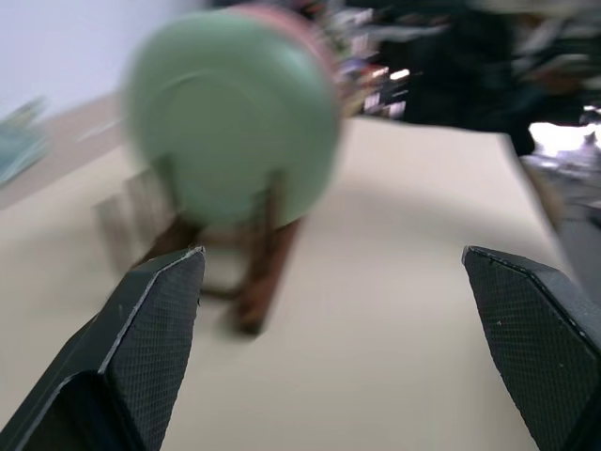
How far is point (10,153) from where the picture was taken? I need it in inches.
Roughly 19.8 in.

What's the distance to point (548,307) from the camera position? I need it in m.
Roughly 0.068 m.

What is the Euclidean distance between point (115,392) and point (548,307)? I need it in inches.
Roughly 3.0 in.

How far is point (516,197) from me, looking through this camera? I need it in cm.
Roughly 46.7 cm.

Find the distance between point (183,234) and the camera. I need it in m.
Roughly 0.347 m.

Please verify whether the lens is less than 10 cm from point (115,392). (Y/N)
Y.

